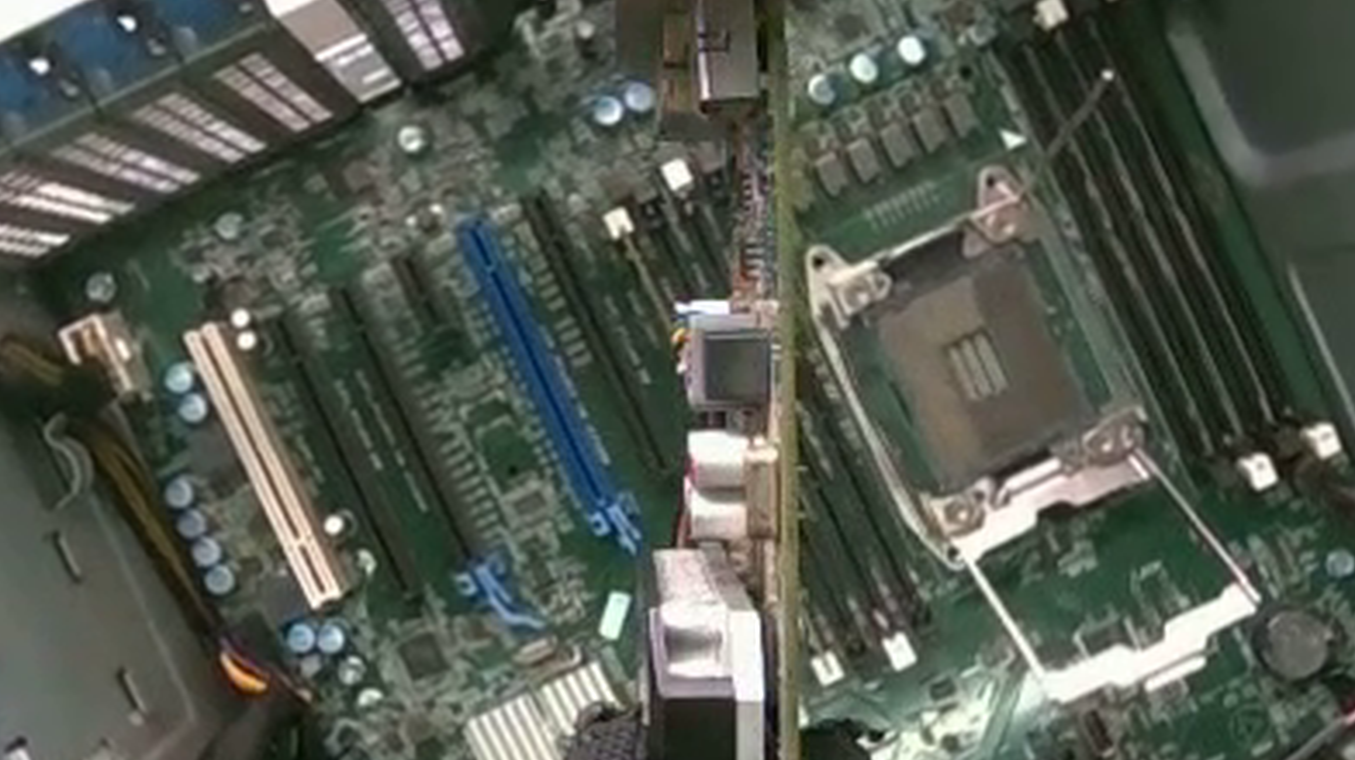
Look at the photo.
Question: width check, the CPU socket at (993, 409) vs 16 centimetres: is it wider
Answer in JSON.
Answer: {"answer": false}

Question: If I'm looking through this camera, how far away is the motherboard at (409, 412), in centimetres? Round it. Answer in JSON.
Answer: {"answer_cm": 40}

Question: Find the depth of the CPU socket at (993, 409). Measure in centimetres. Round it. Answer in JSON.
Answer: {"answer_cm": 40}

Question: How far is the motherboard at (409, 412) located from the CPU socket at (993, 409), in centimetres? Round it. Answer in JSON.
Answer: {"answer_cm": 17}

